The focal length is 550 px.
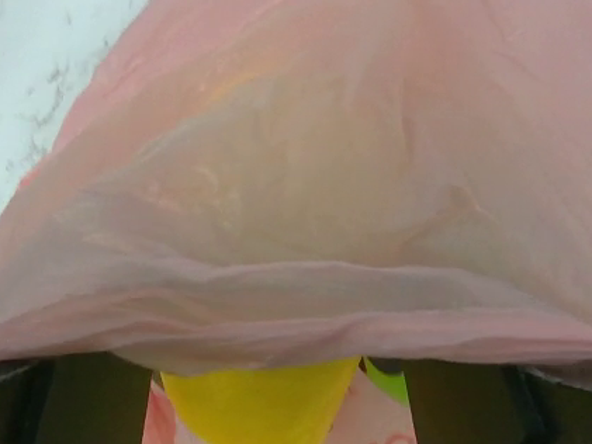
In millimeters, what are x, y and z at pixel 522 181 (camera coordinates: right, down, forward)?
(83, -15, 202)

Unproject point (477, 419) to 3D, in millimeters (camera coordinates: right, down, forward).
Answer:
(27, 30, 85)

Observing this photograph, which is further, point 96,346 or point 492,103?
point 492,103

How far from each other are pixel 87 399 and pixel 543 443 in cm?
6.6

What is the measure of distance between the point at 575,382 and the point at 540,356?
16 millimetres

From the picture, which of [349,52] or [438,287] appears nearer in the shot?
[438,287]

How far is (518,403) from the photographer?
7.0cm

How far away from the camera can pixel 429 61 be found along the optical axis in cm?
21.6

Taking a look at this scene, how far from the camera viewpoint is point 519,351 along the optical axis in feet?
0.272

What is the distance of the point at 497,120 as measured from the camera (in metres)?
0.209

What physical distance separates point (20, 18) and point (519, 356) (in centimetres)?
40.8

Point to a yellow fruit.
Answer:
(256, 416)

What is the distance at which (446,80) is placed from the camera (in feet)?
0.702

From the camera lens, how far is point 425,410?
11.8 cm

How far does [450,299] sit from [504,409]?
0.035 meters

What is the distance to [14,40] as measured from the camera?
378 mm

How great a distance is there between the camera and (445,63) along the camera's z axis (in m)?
0.216

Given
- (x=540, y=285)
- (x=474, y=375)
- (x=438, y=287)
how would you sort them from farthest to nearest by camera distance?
(x=540, y=285) > (x=438, y=287) > (x=474, y=375)
